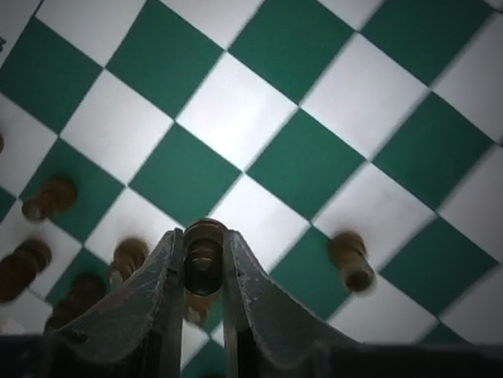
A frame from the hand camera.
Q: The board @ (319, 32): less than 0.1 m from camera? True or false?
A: false
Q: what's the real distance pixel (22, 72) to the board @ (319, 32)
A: 0.127 m
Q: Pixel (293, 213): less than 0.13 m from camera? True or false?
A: false
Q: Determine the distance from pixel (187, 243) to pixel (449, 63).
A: 0.127 m
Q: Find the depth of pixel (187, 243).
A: 0.150 m
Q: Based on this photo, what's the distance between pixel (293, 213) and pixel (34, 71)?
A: 0.127 m
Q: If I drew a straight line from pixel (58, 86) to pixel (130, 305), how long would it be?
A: 0.148 m
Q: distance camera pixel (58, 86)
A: 0.206 m
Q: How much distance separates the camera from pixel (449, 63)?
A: 0.198 m
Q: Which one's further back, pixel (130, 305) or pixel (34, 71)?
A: pixel (34, 71)
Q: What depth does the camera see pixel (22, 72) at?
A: 0.205 m
